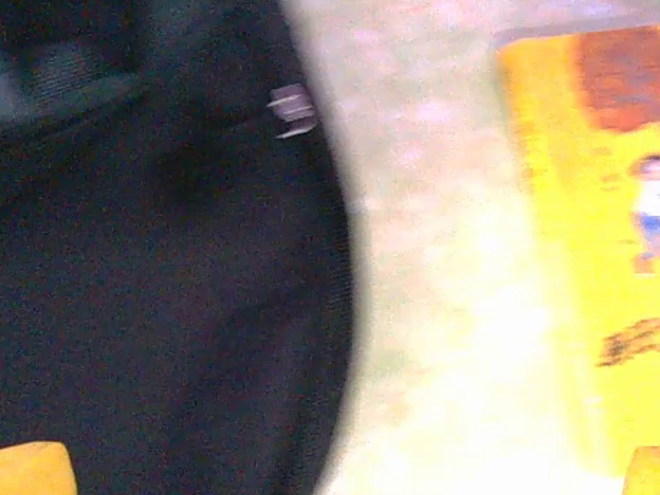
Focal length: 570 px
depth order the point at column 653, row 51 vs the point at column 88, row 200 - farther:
the point at column 653, row 51
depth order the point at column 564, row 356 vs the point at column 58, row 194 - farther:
the point at column 564, row 356
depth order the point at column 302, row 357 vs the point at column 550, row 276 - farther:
the point at column 550, row 276
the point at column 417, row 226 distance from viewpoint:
0.25 meters
